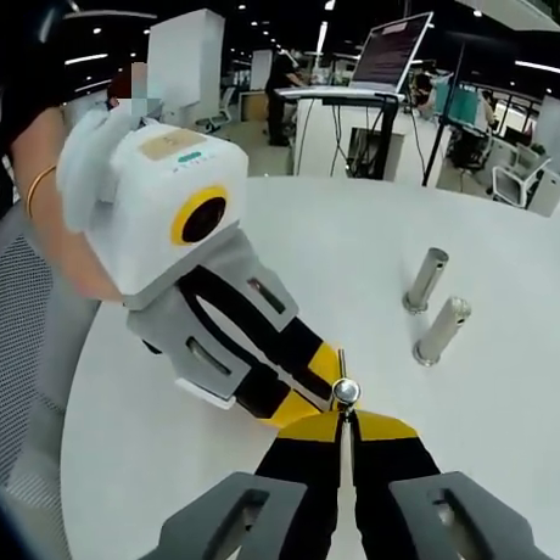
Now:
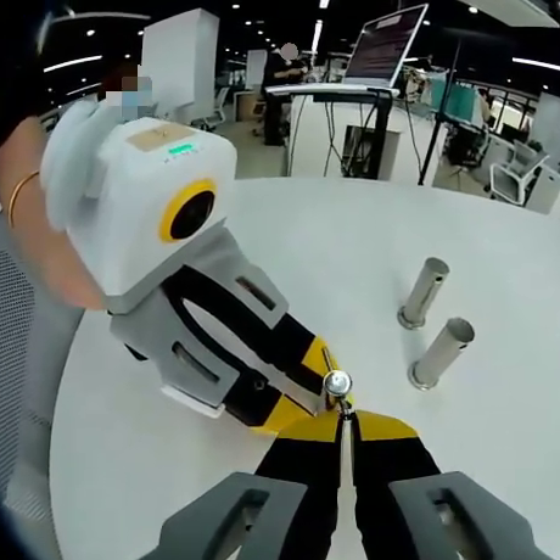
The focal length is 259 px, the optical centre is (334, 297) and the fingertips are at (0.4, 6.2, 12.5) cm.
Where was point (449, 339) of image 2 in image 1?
[449, 317]
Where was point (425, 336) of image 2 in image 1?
[428, 317]
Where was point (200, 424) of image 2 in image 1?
[211, 414]
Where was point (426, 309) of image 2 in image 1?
[429, 294]
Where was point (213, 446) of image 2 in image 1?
[222, 436]
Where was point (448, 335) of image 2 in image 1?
[448, 313]
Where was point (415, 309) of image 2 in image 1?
[419, 294]
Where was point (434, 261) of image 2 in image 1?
[435, 250]
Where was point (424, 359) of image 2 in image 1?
[427, 337]
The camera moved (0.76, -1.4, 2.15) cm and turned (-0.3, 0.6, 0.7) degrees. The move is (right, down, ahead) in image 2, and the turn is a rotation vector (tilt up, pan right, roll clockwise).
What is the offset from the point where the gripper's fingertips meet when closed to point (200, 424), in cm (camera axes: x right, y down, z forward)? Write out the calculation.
Same point in image 1: (211, 414)
Lens distortion: too large to triangulate
Depth ≈ 14.3 cm
Right of the camera ≈ -9.1 cm
Down from the camera ≈ 8.6 cm
Offset = (right, down, depth) - fingertips = (-9.1, 8.6, 14.3) - (0.4, 6.2, 12.5) = (-9.5, 2.4, 1.8) cm
Would the fingertips close on that exact spot? no
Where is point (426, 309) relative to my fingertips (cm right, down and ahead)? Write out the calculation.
Same point in image 1: (429, 294)
Lens distortion: small
Without the rotation = (429, 294) rotated by (0.3, -0.6, -0.7) degrees = (426, 292)
Disparity in y = 292 - 309 = -17 px
Pixels from centre = 292 - 297 = -5 px
Depth = (focal length · move down - pixels from centre · move ahead) / disparity = (259 · (-1.4) - (-5) · 2.15) / (-17) = (-362.6 - (-10.75)) / (-17) = -351.85 / (-17) = 20.7 cm
Right of the camera ≈ 7.7 cm
Down from the camera ≈ 1.0 cm
Offset = (right, down, depth) - fingertips = (7.7, 1.0, 20.7) - (0.4, 6.2, 12.5) = (7.3, -5.2, 8.2) cm
Would the fingertips close on that exact spot? no
